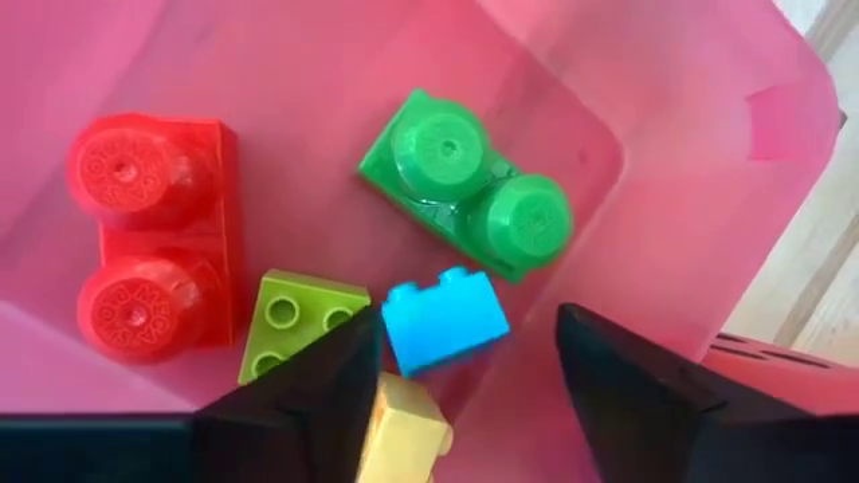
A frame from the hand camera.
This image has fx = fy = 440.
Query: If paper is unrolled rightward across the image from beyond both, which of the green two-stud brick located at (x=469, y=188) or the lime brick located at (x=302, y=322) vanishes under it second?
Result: The green two-stud brick
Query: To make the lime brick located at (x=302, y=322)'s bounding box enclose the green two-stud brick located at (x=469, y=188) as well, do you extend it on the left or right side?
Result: Right
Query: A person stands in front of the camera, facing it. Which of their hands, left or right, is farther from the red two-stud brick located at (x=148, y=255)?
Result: Left
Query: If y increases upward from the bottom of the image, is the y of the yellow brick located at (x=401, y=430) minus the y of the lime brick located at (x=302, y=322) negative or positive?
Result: Negative
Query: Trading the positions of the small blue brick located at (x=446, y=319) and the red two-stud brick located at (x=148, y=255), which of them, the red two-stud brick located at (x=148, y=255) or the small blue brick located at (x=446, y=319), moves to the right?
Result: The red two-stud brick
